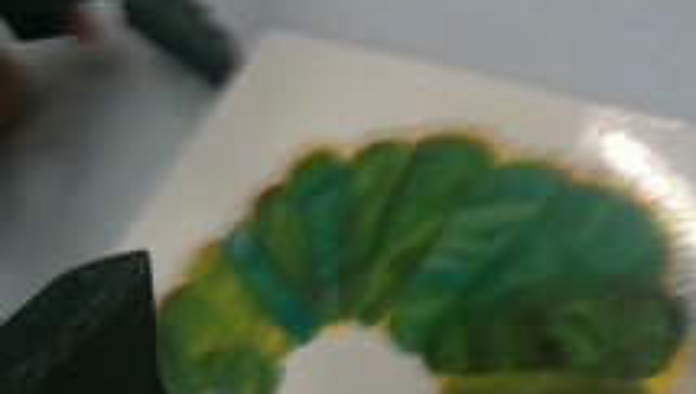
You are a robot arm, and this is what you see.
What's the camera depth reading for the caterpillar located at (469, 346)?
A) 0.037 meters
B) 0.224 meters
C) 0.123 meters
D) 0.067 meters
C
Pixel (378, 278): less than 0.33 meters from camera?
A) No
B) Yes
B
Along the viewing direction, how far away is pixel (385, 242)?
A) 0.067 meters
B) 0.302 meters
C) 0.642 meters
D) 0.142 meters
D
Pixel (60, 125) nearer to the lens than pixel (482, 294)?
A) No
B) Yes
A
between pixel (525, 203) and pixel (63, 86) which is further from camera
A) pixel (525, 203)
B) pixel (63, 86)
B
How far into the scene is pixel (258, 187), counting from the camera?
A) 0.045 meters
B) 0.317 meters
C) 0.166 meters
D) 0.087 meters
C
